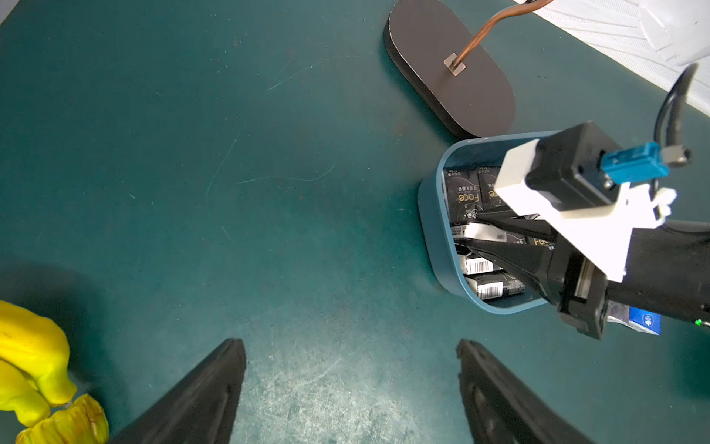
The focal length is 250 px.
Question: Estimate the camera's range to the storage box located at (430, 214). (in mm) Format: JSON
Answer: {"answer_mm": 264}

Question: How far is the green table located at (231, 153) from me, looking through this camera (mm)? Format: JSON
Answer: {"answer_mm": 260}

Question: which one is more distant point (115, 108) or point (358, 49)
Format: JSON
Answer: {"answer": "point (358, 49)"}

Question: Tell me which of point (441, 17) and point (202, 103) sits nearer to the lens. Format: JSON
Answer: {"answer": "point (202, 103)"}

Question: What's the camera's distance to point (293, 405) (mm)? Format: JSON
Answer: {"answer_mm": 232}

Question: 100 millimeters — is point (270, 214) closer than that to the camera? Format: JSON
Answer: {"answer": false}

Question: Taking 400 millimeters as the threshold, is point (472, 309) beyond it from the camera? Format: JSON
Answer: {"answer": false}

